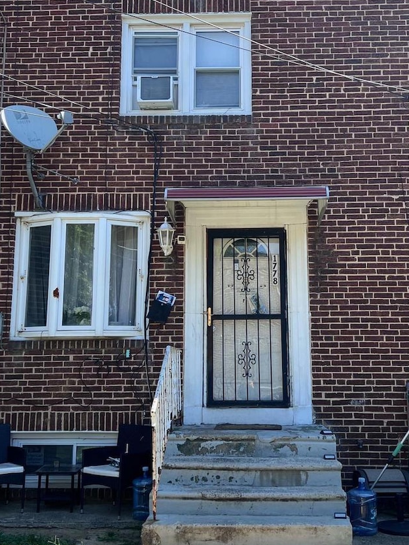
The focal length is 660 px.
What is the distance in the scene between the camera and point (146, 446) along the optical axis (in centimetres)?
712

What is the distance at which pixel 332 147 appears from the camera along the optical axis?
795 centimetres

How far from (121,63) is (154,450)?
4835 mm

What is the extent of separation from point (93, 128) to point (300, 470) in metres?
4.64

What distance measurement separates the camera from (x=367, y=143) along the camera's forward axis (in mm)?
7942

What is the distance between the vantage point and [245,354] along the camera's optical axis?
7817mm

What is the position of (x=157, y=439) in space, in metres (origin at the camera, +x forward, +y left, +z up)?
(6.13, 0.43, -1.53)

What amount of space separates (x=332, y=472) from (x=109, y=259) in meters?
3.47

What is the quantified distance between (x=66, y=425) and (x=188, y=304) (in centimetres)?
193

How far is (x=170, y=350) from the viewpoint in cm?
706

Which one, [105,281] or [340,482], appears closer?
[340,482]

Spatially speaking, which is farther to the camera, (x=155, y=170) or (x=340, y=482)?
(x=155, y=170)

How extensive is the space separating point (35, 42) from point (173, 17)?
176 centimetres

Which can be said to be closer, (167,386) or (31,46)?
(167,386)

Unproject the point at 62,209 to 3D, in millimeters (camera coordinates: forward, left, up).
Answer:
(7921, 1684, 751)

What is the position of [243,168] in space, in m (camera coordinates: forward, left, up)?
(7.96, -0.47, 1.25)

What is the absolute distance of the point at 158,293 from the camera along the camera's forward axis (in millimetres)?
7679

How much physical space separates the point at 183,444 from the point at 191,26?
16.9 feet

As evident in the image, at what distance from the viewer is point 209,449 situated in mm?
6653

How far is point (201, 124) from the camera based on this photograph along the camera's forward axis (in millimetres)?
8078

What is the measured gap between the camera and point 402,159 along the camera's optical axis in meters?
7.90
